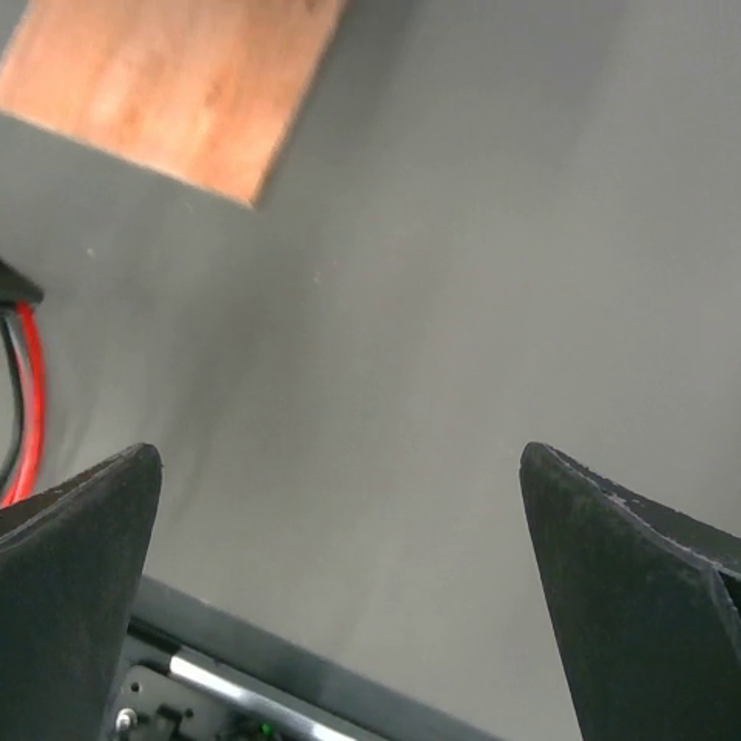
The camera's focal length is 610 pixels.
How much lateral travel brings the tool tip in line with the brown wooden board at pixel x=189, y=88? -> 11.7 centimeters left
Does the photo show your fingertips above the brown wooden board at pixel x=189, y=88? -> no
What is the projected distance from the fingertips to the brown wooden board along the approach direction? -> 36.7 centimeters
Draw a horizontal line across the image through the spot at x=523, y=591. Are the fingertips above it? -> yes
